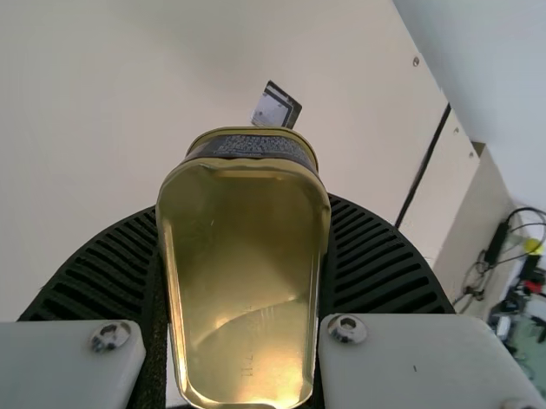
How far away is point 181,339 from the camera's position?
11.0 centimetres

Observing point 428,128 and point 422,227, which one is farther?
point 422,227

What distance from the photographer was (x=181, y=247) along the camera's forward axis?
10.0 centimetres

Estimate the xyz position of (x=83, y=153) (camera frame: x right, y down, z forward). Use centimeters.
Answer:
(-15.2, -4.1, 27.0)

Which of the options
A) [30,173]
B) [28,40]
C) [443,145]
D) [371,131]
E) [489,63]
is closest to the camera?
[28,40]

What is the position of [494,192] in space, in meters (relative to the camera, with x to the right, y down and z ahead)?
(0.746, -0.039, 1.127)

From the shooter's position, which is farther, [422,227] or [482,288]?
[482,288]

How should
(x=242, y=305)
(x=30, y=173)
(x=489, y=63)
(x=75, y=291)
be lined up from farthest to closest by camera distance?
(x=489, y=63), (x=30, y=173), (x=242, y=305), (x=75, y=291)

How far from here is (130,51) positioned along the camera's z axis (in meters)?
0.270

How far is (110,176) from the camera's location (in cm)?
29.0

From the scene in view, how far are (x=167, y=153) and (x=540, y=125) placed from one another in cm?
80.1

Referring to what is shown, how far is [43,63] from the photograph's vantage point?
0.236m

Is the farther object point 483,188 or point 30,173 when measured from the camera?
point 483,188

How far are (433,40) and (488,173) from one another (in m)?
0.621

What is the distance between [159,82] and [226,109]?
0.075 meters

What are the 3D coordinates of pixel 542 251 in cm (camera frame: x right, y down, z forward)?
(132.8, 23.3, 164.7)

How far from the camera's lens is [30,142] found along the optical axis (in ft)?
0.803

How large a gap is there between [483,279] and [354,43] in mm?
1344

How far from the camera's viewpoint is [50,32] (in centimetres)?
23.3

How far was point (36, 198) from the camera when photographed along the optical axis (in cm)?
25.8

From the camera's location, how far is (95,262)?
0.093 metres

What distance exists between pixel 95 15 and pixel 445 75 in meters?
0.646
